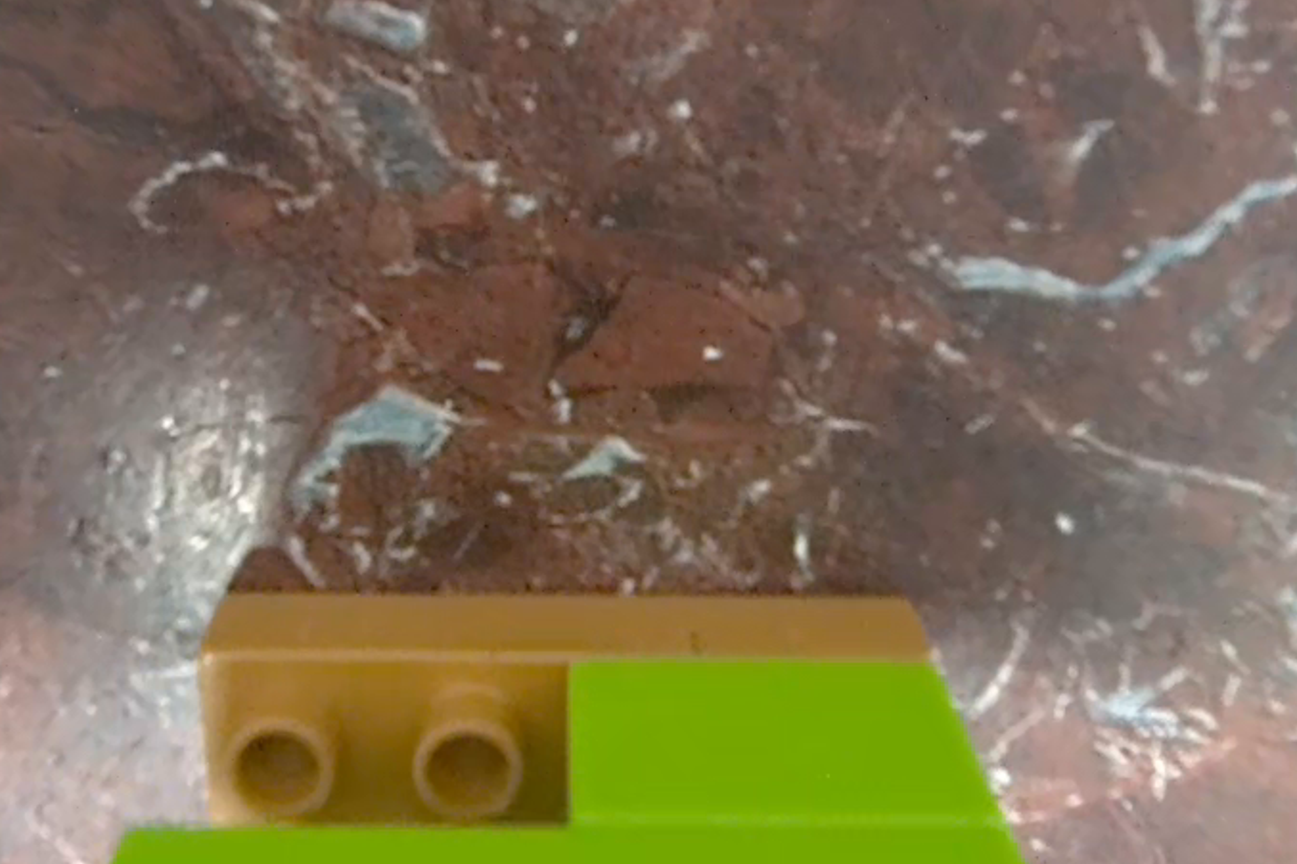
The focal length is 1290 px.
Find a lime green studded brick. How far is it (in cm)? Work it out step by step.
Position in the image: (807, 742)
Opposite edges: (569, 742), (970, 742)
Span in pixels = 970 − 569 = 401 px
True span ≈ 3.2 cm
Distance = focal length × true span / span in pixels = 1290 × 3.2 / 401 = 10.3 cm
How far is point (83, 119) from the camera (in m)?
0.109
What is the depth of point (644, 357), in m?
0.114
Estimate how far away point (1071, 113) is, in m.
0.108
